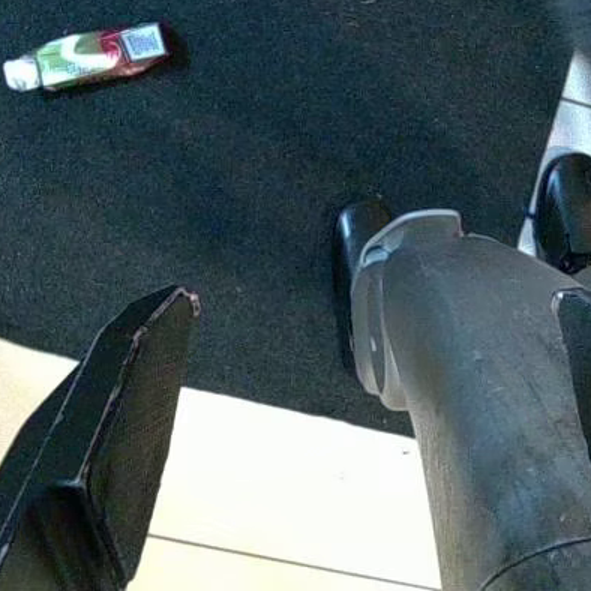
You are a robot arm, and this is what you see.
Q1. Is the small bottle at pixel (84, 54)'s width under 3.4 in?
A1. yes

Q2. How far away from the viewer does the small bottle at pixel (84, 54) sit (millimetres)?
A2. 583 mm

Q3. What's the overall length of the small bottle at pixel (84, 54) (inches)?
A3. 6.4 in

